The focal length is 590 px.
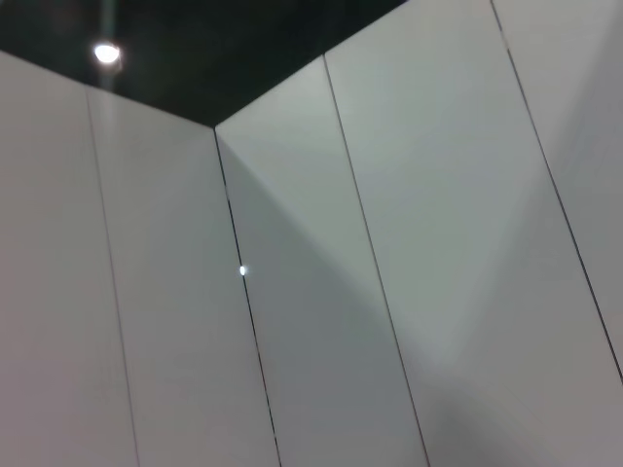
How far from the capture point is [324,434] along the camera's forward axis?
4.361ft

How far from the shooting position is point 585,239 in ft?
3.382

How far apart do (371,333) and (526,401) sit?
1.116 ft

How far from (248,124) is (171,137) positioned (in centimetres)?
20.4

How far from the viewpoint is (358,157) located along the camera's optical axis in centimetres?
134.3

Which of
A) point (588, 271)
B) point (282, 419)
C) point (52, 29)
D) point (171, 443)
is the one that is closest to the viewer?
point (588, 271)

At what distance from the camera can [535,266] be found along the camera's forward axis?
107.5 centimetres

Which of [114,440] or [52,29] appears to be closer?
[114,440]

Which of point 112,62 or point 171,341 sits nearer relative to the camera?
point 171,341

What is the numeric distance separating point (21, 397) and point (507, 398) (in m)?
0.844

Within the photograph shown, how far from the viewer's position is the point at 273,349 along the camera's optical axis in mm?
1442

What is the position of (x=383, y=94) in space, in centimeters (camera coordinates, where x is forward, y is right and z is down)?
(131.4, 14.6, -31.4)

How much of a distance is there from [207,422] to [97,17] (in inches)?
100.01

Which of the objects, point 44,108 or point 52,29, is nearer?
point 44,108

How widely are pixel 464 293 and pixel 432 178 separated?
0.245 meters

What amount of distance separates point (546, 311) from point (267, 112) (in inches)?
33.59

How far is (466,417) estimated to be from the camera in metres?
1.130

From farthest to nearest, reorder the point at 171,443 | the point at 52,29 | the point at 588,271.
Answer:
the point at 52,29, the point at 171,443, the point at 588,271

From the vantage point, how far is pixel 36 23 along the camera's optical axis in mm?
3087

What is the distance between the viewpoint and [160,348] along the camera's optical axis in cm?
125.2

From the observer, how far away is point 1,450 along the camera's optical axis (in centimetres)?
92.9

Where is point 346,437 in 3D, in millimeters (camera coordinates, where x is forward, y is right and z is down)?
(1294, 63, 440)

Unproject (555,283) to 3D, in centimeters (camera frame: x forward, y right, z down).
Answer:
(105.3, 42.2, 8.5)
